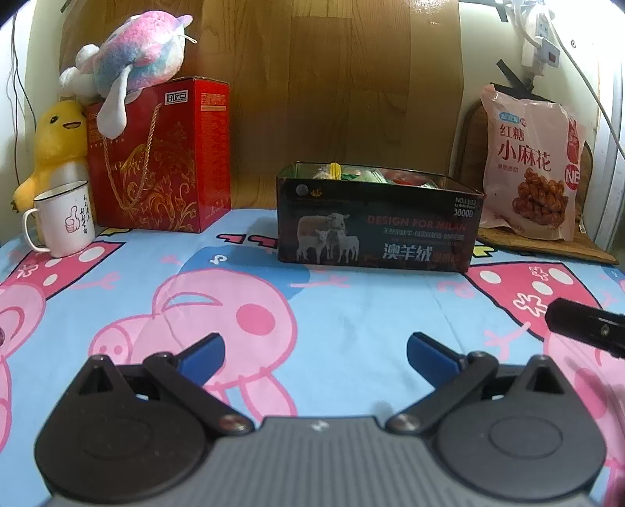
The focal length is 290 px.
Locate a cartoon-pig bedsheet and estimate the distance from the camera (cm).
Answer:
[352,312], 21.6 cm

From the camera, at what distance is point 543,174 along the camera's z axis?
12.94 inches

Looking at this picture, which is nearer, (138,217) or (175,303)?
(175,303)

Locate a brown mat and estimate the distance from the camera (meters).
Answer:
(547,248), 0.322 meters

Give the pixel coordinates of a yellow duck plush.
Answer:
[59,144]

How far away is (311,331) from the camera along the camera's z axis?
0.642 feet

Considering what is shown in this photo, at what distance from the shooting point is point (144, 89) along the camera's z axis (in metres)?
0.256

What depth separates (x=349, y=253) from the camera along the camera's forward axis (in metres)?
0.270

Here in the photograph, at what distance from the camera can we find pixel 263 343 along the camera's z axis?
18.4 centimetres

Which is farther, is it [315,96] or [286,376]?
[315,96]

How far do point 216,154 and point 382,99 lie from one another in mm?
246

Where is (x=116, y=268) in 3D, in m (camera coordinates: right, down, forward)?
(-0.211, 0.001, 0.248)

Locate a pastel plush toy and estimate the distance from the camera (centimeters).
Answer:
(133, 66), 22.9 centimeters

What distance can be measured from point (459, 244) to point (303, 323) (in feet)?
0.561

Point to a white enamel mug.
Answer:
(65, 218)

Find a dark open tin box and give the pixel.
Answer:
(377, 230)

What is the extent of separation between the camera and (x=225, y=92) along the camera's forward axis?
32.6 centimetres

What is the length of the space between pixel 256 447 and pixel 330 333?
14.6cm

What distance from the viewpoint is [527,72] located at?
32.8cm

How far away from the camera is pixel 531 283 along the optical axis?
259 millimetres

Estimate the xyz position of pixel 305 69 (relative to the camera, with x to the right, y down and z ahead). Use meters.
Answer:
(-0.022, -0.283, 0.346)

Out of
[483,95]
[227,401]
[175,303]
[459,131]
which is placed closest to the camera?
[227,401]

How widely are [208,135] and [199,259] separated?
158 millimetres
